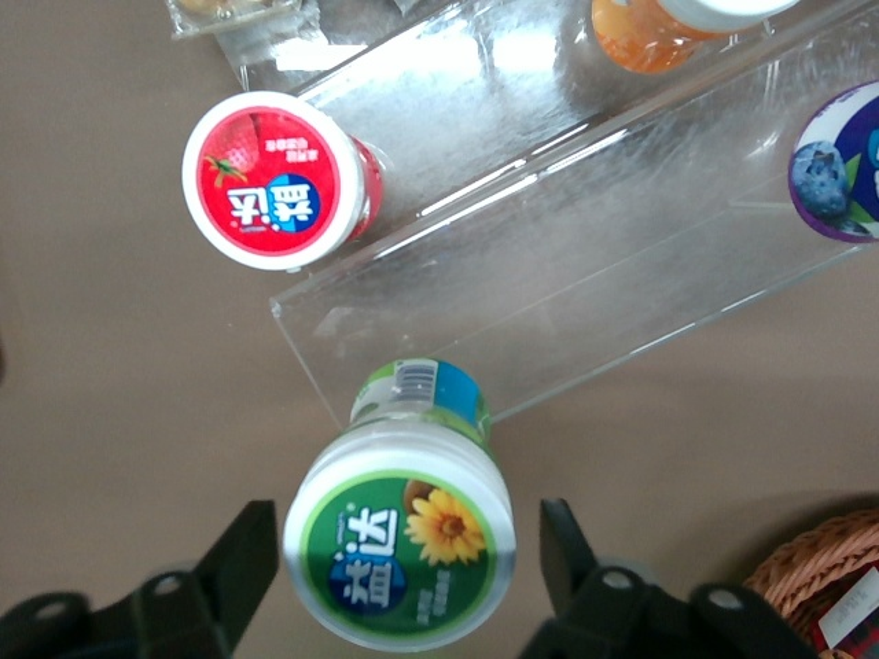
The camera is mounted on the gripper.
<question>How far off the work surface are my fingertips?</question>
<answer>201 mm</answer>
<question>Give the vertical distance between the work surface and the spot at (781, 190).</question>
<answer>151 mm</answer>
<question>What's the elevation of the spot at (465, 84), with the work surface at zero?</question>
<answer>0 mm</answer>
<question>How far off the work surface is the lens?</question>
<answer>340 mm</answer>
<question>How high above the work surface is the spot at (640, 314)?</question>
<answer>147 mm</answer>
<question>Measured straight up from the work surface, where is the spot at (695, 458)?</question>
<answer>0 mm</answer>
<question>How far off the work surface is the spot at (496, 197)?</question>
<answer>146 mm</answer>
